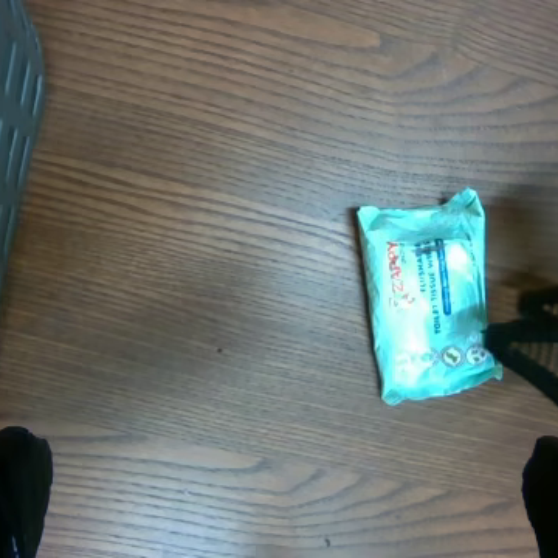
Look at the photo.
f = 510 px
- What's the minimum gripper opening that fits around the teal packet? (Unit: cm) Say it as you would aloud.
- Seven centimetres.
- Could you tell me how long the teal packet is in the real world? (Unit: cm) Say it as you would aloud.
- Twelve centimetres.
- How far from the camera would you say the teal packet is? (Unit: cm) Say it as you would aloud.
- Thirty-one centimetres.
